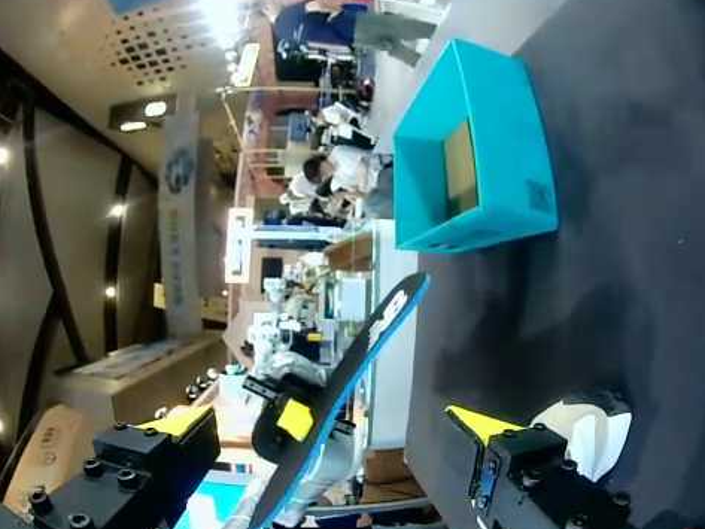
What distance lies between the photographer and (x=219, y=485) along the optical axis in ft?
3.723

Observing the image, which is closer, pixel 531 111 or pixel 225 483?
pixel 531 111

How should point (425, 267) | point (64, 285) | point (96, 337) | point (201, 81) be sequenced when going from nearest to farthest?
point (425, 267), point (64, 285), point (96, 337), point (201, 81)

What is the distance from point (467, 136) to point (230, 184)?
268.02 inches

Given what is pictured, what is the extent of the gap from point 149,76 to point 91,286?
444.3 centimetres

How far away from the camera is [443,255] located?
768 millimetres

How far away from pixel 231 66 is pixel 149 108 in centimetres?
195.9

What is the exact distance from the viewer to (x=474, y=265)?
0.617m

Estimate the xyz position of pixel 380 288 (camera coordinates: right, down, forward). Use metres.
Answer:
(0.129, 0.107, 1.416)

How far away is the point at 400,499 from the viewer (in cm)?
156.4

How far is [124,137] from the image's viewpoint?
17.069ft

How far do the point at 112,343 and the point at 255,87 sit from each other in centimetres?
600.2

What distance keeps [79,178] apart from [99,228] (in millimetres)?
1153

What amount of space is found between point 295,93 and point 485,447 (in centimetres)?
679.4

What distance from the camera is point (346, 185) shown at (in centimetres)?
270.2

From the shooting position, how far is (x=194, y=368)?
231.44 inches

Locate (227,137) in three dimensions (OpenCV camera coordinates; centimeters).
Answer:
(-265.9, -283.8, 608.6)

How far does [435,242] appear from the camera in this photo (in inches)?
22.49

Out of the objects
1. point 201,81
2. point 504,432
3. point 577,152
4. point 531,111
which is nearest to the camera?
point 504,432

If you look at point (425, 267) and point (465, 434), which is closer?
point (465, 434)

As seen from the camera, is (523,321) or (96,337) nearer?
(523,321)

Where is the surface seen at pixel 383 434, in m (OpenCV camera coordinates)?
(0.161, 0.803, 1.335)

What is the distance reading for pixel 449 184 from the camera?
0.727 meters
